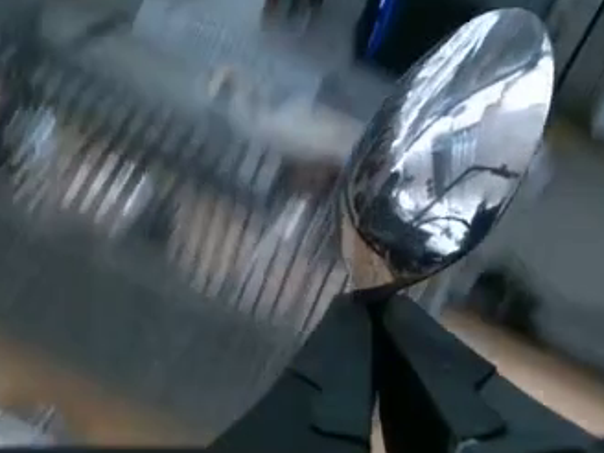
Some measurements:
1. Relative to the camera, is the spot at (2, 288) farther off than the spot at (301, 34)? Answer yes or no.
No.
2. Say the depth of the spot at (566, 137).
295.0 centimetres.
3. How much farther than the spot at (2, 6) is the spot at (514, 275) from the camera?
165.3 centimetres.
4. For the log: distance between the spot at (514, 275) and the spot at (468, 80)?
201.8 centimetres.
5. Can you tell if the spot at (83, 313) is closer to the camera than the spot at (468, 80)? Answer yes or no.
No.
